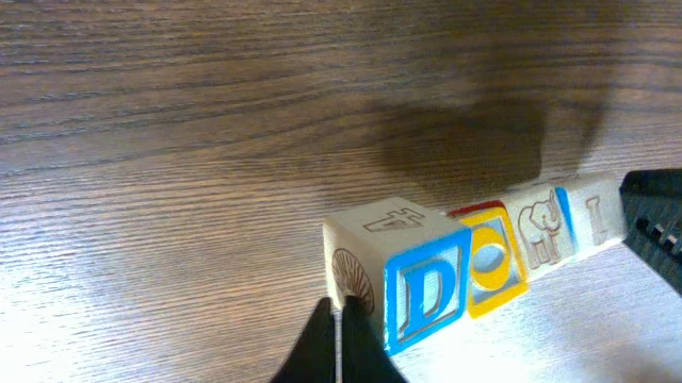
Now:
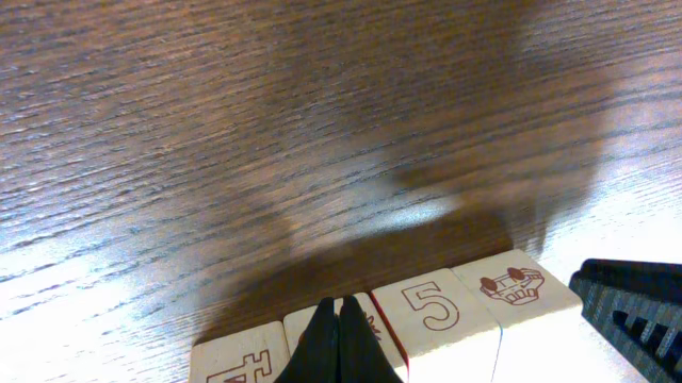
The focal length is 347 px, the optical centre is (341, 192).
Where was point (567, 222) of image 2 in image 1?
[593, 157]
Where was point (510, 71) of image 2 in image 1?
[571, 14]
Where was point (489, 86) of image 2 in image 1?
[556, 21]
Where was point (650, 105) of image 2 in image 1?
[662, 69]
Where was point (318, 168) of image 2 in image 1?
[436, 53]
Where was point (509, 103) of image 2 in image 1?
[567, 39]
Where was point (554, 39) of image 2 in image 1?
out of view
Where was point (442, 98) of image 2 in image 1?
[524, 22]
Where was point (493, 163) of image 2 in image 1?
[549, 86]
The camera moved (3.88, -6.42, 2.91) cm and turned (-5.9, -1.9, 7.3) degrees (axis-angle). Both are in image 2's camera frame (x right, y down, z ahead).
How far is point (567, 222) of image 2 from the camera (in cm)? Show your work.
Same point in image 1: (593, 157)
Lens distortion: small
Without the rotation = (593, 157) rotated by (5.9, 1.9, -7.3) degrees = (607, 85)
Shift in y = 85 - 222 = -137 px
Pixels from centre = 85 - 192 = -107 px
Depth = (focal length * move down - pixels from centre * move ahead) / shift = (347 * (-6.42) - (-107) * 2.91) / (-137) = (-2227.74 - (-311.37)) / (-137) = -1916.37 / (-137) = 14.0 cm
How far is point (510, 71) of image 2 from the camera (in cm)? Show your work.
Same point in image 1: (571, 14)
Lens distortion: small
Without the rotation = (571, 14) rotated by (5.9, 1.9, -7.3) degrees = (575, -71)
Shift in y = -71 - 71 = -142 px
Pixels from centre = -71 - 192 = -263 px
Depth = (focal length * move down - pixels from centre * move ahead) / shift = (347 * (-6.42) - (-263) * 2.91) / (-142) = (-2227.74 - (-765.33)) / (-142) = -1462.41 / (-142) = 10.3 cm
